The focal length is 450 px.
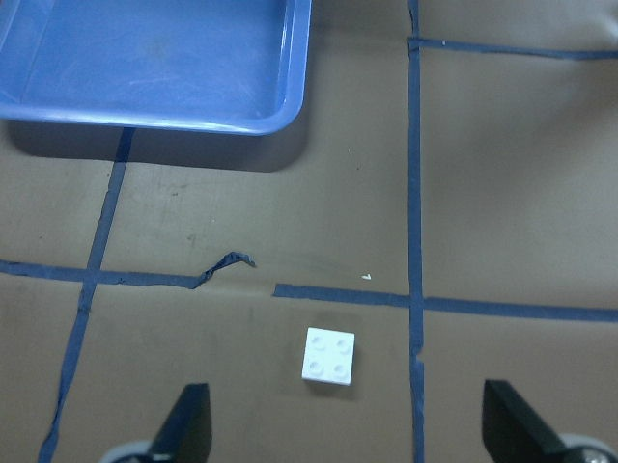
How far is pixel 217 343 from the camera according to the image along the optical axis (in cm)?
31.6

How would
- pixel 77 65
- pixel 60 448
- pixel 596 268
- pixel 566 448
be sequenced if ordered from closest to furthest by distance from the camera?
pixel 566 448, pixel 60 448, pixel 596 268, pixel 77 65

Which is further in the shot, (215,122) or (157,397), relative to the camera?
(215,122)

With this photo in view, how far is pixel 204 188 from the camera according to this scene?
35.8cm

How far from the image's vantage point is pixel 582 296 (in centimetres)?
33.4

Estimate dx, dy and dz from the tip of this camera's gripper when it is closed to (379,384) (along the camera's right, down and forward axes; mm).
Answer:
(36, 48, 149)

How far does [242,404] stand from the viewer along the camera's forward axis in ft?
0.99

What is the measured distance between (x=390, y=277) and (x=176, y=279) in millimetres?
159

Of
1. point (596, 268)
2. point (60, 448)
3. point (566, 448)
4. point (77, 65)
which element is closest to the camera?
point (566, 448)

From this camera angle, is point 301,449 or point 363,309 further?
point 363,309

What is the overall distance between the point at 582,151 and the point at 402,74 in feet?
0.55

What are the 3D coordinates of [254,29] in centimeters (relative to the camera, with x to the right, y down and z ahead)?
(-5.2, -18.7, 41.4)

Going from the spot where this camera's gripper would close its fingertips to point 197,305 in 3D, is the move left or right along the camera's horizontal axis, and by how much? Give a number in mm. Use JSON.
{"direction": "left", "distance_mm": 94}

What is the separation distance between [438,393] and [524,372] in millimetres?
63

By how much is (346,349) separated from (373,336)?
0.03 metres

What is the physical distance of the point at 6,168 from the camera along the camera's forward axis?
14.15 inches

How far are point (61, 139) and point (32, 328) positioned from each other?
6.09 inches

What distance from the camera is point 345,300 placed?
0.33 m

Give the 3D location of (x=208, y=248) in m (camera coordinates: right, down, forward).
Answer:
(-0.078, 0.013, 0.340)

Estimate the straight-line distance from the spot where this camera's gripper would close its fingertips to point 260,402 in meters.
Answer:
0.16

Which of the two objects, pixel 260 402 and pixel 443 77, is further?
pixel 443 77

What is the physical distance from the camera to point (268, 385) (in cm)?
30.7

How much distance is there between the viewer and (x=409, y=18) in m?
0.43

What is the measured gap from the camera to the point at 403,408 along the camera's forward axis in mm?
303

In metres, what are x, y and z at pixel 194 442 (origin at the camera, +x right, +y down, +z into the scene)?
(-0.033, 0.060, 0.127)

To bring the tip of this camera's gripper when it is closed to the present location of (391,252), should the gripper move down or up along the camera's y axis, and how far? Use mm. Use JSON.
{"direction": "up", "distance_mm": 42}

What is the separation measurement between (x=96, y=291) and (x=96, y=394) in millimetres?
72
